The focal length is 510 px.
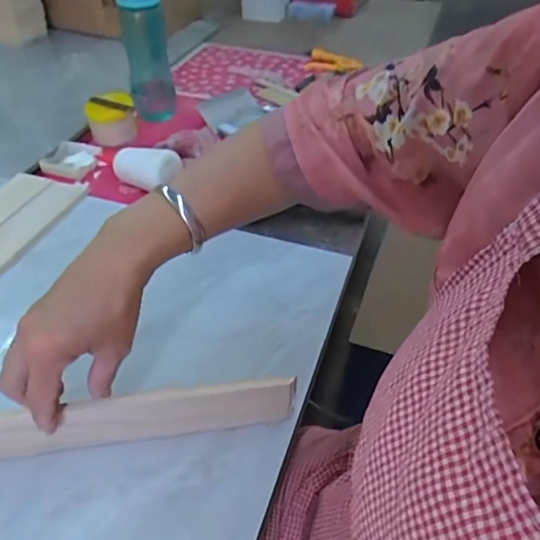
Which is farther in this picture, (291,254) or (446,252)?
(291,254)

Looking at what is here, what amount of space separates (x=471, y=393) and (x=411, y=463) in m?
0.039

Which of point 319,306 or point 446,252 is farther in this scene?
point 319,306

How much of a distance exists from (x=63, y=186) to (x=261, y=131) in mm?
455

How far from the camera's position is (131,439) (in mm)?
435

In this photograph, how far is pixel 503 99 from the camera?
0.914ft

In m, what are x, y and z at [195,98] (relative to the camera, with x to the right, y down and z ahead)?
(-0.147, -0.342, 1.007)

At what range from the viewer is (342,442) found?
0.529m

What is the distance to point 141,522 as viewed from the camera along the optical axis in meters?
0.392

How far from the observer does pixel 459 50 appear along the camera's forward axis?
30.8cm

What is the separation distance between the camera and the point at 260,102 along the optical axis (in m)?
0.977

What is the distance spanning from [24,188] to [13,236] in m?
0.086

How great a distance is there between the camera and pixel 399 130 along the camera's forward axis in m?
0.338

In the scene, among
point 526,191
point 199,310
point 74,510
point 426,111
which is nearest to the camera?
point 526,191

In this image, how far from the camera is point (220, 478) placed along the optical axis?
1.381 feet

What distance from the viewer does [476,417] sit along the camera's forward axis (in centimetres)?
18.6

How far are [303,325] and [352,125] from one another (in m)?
0.236

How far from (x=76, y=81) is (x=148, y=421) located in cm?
91.0

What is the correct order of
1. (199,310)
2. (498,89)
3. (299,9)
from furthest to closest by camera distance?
(299,9) > (199,310) > (498,89)

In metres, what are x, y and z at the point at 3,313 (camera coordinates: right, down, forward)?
(-0.292, 0.048, 0.556)

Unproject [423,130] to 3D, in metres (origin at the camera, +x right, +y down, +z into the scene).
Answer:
(0.100, -0.090, 0.328)

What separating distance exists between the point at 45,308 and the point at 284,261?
32.8 centimetres

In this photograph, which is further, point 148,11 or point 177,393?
point 148,11
